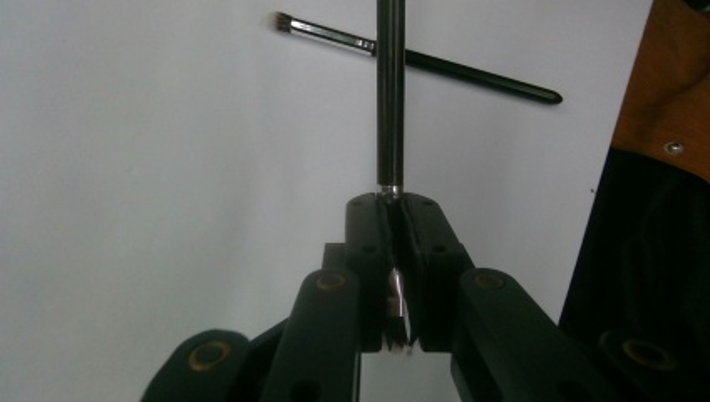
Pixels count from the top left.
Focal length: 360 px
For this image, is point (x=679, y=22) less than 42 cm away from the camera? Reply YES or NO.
YES
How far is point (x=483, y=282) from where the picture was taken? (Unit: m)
about 0.071 m
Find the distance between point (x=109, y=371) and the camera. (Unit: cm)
about 15.9 cm
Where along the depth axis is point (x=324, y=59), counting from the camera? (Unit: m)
about 0.179 m
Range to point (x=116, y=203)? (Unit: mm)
about 164 mm
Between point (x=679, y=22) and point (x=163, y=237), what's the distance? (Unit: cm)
about 36.5 cm
